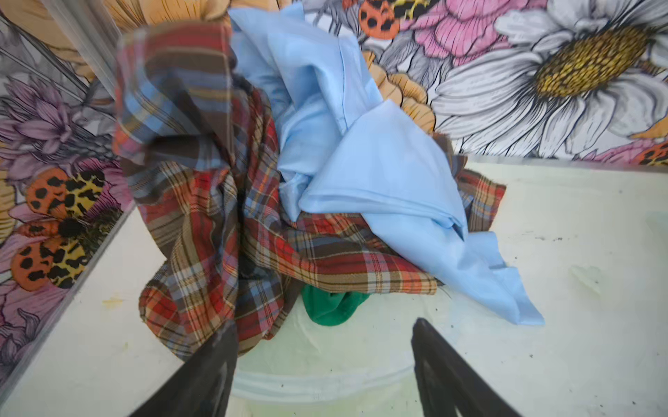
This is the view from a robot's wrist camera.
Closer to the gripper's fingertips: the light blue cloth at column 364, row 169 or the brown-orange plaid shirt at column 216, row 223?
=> the light blue cloth
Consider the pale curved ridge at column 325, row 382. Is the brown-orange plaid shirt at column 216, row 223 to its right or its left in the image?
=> left
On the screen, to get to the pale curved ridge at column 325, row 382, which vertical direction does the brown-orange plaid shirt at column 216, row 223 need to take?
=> down
